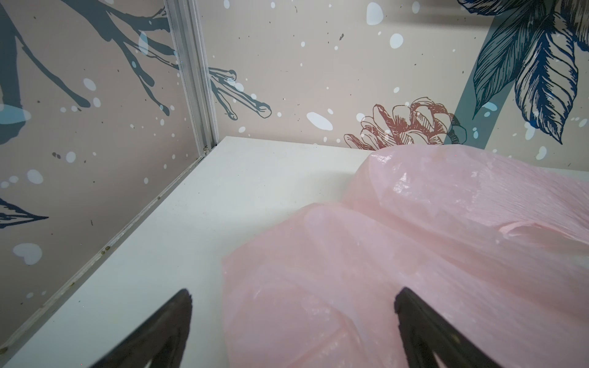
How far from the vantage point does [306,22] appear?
391 mm

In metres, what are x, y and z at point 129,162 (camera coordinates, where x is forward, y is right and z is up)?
(0.331, -0.263, 0.025)

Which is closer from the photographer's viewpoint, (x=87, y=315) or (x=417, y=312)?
(x=417, y=312)

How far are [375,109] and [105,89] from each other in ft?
1.538

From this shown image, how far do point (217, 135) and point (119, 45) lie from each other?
0.245m

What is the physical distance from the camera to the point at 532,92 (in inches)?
15.70

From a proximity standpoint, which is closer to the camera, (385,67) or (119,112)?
(119,112)

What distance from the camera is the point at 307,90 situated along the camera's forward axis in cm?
45.0

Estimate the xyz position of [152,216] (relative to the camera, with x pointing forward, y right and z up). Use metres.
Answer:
(0.289, -0.197, -0.048)

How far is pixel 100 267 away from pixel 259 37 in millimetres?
425

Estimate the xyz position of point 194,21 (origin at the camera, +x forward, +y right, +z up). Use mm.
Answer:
(398, -192, 285)

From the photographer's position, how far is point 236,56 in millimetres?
433

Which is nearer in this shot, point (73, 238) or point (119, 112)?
point (73, 238)

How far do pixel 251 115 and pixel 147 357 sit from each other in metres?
0.472

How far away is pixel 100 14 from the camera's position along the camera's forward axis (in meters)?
0.267

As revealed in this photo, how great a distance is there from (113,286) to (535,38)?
0.708m

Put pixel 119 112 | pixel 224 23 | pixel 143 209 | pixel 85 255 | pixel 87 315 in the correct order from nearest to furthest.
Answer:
pixel 87 315, pixel 85 255, pixel 119 112, pixel 143 209, pixel 224 23

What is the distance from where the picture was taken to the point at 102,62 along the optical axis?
10.88 inches

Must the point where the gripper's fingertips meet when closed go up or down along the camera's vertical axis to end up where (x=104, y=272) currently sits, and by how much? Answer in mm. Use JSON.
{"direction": "down", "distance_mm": 43}

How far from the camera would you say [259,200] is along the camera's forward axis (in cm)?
32.4

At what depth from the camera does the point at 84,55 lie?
256 millimetres

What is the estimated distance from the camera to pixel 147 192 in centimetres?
37.3

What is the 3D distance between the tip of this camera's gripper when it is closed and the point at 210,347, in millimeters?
132

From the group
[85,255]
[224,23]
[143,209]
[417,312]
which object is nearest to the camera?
[417,312]

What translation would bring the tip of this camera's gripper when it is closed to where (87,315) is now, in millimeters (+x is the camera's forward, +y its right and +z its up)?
(95, -187, -65)

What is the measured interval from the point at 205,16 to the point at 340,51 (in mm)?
273

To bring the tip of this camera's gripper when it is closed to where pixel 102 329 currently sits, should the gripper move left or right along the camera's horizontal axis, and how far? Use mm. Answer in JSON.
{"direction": "left", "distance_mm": 167}
